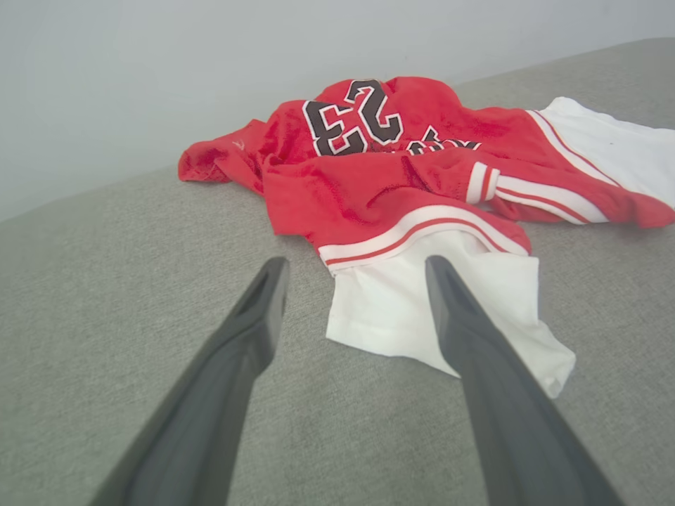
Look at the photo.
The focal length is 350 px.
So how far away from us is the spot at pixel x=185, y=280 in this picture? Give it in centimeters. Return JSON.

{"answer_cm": 25.1}

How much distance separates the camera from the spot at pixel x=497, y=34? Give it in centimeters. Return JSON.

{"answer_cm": 53.4}

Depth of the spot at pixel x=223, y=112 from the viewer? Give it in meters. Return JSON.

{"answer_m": 0.489}

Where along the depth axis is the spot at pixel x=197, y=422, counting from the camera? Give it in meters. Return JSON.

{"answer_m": 0.065}

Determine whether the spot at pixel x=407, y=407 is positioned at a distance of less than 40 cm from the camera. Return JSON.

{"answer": true}

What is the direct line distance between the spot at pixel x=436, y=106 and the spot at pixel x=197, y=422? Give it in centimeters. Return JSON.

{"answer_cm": 31.4}

